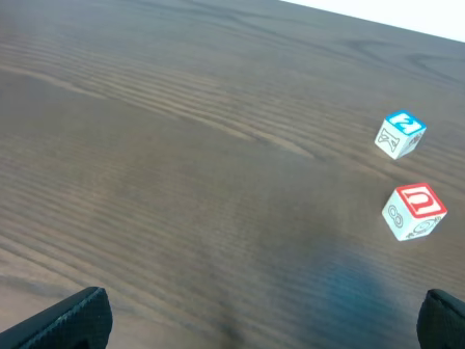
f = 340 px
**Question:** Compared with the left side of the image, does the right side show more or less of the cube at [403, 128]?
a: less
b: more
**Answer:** b

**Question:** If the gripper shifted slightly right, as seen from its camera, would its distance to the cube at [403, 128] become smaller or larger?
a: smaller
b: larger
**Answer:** a

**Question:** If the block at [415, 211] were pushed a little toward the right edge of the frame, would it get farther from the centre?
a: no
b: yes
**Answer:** b

